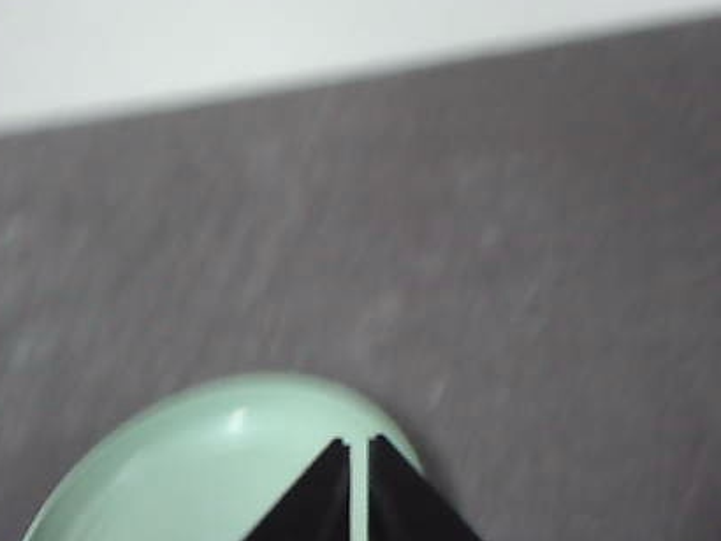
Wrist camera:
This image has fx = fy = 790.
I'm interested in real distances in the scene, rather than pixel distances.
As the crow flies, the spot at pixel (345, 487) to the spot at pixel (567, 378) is 0.33 m.
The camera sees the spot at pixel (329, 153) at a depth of 0.65 m.
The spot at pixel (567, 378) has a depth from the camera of 0.42 m.
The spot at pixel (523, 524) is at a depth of 0.36 m.
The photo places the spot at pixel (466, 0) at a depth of 0.71 m.
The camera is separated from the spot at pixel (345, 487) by 0.11 m.
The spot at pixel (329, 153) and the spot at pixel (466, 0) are 0.20 m apart.
